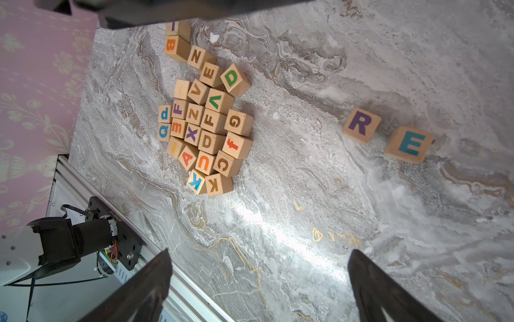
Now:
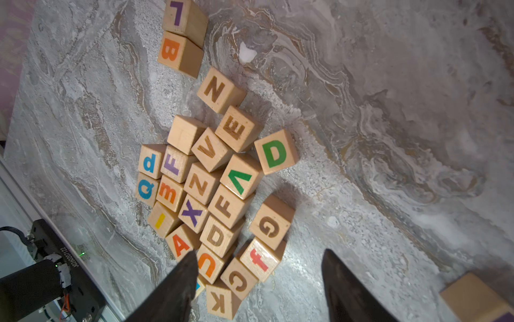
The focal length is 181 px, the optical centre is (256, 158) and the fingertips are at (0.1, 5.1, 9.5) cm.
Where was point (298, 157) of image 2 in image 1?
[250, 83]
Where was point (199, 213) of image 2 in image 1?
[196, 132]
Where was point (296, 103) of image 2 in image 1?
[244, 54]
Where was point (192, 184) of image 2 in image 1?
[190, 115]
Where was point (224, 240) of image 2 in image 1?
[211, 141]
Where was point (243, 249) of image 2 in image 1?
[223, 142]
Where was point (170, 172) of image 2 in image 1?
[177, 114]
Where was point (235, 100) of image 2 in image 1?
[208, 60]
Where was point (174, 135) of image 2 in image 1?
[177, 91]
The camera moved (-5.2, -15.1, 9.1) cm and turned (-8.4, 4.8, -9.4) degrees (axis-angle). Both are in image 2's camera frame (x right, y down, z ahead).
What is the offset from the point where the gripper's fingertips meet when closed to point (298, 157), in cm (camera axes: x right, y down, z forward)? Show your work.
In image 1: (250, 83)
Lens distortion: small, but non-square pixels can throw off triangulation
Estimated depth ≈ 17.3 cm
Right of the camera = (x - centre x) · depth / focal length = (298 - 256) · 17.3 / 181 = 4.0 cm
Down from the camera = (y - centre y) · depth / focal length = (157 - 158) · 17.3 / 181 = -0.1 cm
Offset = (right, down, depth) - fingertips = (4.0, -0.1, 17.3) - (0.1, 5.1, 9.5) = (3.9, -5.2, 7.8) cm
Between the fingers? no
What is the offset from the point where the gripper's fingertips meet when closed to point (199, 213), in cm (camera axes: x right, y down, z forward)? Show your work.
In image 1: (196, 132)
Lens distortion: small
Corrected for the turn = (196, 132) rotated by (8.4, -4.8, 9.4) degrees = (184, 91)
Parallax in y = 91 - 213 = -122 px
Pixels from centre = 91 - 158 = -67 px
Depth = (focal length · move down - pixels from centre · move ahead) / parallax = (181 · (-15.1) - (-67) · 9.1) / (-122) = (-2733.1 - (-609.7)) / (-122) = -2123.4 / (-122) = 17.4 cm
Right of the camera ≈ -5.5 cm
Down from the camera ≈ 5.0 cm
Offset = (right, down, depth) - fingertips = (-5.5, 5.0, 17.4) - (0.1, 5.1, 9.5) = (-5.6, -0.1, 7.9) cm
Between the fingers? no
